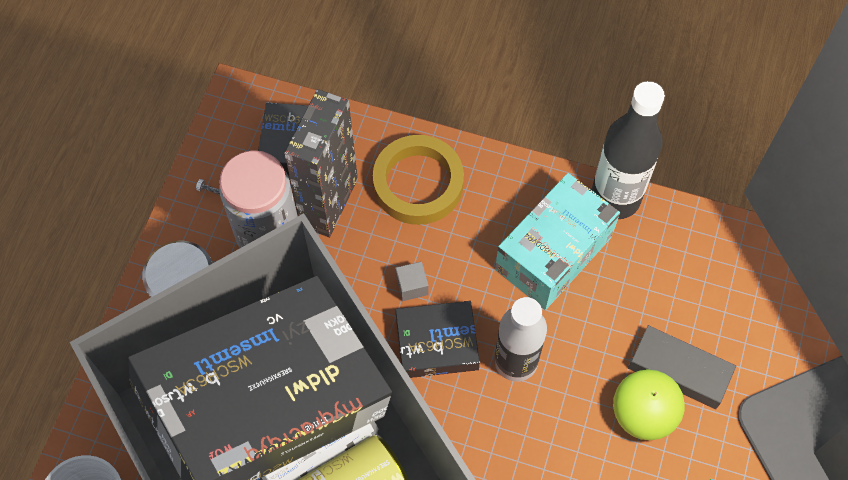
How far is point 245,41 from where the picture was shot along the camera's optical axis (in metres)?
2.501

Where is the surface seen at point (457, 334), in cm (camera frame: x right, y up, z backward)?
(3.7, -10.3, -132.0)

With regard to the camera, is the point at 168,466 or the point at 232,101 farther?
the point at 232,101

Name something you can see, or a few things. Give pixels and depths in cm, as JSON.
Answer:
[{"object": "cube", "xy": [412, 281], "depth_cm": 134.2}]

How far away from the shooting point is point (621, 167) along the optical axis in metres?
1.294

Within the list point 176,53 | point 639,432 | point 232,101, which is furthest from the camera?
point 176,53

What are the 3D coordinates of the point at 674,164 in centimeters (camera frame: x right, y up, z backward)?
(49.4, 14.9, -238.3)

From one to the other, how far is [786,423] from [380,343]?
461 mm

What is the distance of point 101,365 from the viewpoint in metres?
1.234

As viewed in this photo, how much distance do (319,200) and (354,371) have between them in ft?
0.774

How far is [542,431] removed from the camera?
1.304 meters

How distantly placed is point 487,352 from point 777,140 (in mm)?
393

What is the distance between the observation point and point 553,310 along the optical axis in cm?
136.0

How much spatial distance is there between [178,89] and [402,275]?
4.119ft

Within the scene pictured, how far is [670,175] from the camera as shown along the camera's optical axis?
7.785 ft

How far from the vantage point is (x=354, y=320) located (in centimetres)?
124.4

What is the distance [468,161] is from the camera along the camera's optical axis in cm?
143.7

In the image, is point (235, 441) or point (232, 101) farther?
point (232, 101)
